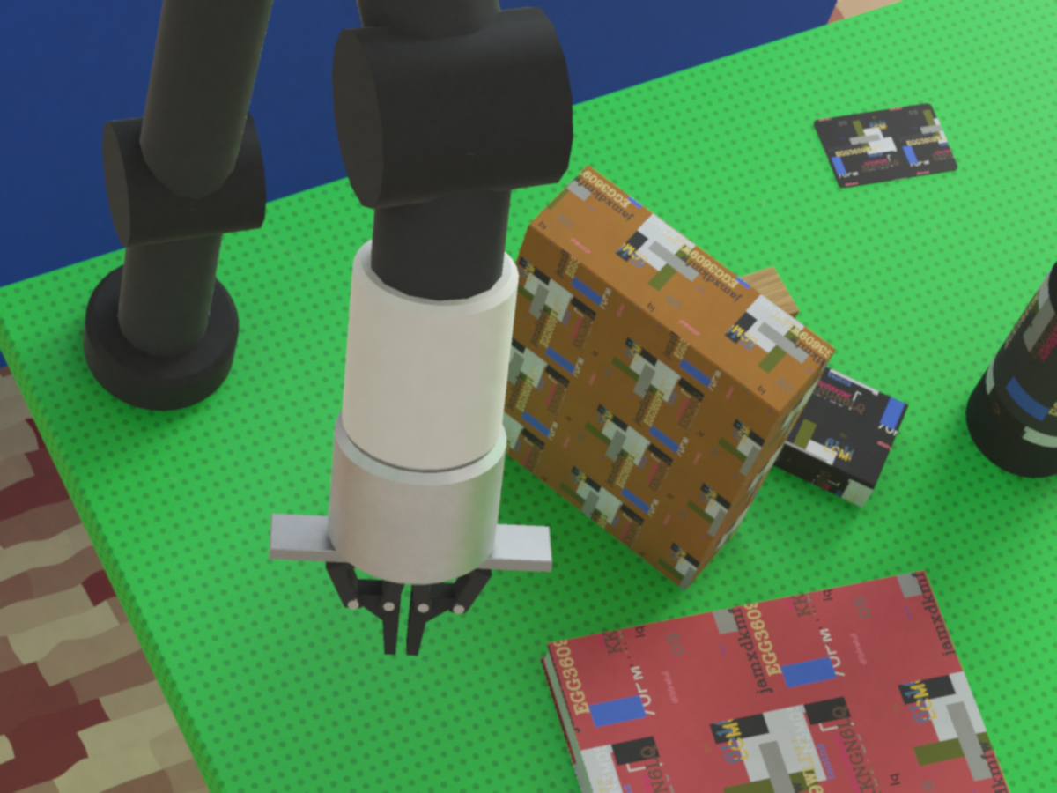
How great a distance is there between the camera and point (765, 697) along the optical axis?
1.601 m

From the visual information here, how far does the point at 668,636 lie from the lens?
63.34 inches

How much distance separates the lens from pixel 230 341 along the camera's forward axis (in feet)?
5.367

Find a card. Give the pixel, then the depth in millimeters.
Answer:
[885,145], 1839 millimeters

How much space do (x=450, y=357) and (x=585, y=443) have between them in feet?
1.729

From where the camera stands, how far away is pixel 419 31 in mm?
1034

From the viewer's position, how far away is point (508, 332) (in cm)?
110.4

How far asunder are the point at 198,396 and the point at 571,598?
246mm

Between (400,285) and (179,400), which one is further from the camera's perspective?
(179,400)

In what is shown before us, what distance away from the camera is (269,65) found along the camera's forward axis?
2.178 metres

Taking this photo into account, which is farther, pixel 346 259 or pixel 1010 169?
pixel 1010 169

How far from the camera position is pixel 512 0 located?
7.437ft

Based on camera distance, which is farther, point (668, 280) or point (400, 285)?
point (668, 280)

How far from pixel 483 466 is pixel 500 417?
0.021 meters

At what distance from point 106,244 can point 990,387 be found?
86.4 cm

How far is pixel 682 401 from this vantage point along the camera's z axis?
1.517 meters

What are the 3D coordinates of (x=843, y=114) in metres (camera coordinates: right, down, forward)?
(0.206, -0.184, 1.846)

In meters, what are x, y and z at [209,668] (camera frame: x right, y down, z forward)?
(-0.178, 0.151, 1.569)
